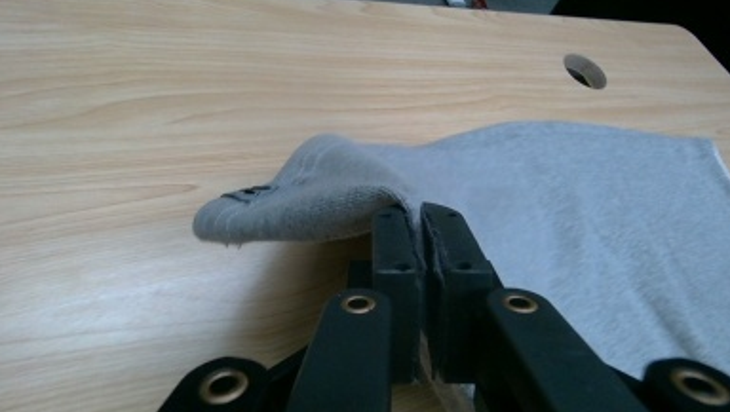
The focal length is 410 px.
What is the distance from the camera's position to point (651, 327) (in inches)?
10.19

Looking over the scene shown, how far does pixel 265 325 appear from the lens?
0.20 meters

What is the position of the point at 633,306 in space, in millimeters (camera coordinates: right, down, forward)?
(177, 66, 264)

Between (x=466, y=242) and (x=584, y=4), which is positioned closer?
(x=466, y=242)

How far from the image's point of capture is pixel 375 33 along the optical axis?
0.35 meters

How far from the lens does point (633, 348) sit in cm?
24.7

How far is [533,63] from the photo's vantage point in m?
0.39

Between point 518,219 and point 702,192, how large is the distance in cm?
19.7

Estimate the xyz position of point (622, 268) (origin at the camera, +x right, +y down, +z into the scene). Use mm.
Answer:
(177, 43, 278)

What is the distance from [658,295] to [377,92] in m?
0.24

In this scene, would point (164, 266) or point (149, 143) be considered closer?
point (164, 266)

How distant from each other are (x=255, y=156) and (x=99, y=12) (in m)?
0.15

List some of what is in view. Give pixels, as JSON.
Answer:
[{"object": "pinched cloth", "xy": [301, 190]}]

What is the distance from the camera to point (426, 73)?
0.34 meters

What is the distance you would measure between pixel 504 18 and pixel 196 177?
1.149 ft

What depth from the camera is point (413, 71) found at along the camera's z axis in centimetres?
33.7

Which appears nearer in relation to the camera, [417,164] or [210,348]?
[210,348]

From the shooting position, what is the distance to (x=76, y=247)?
0.20m
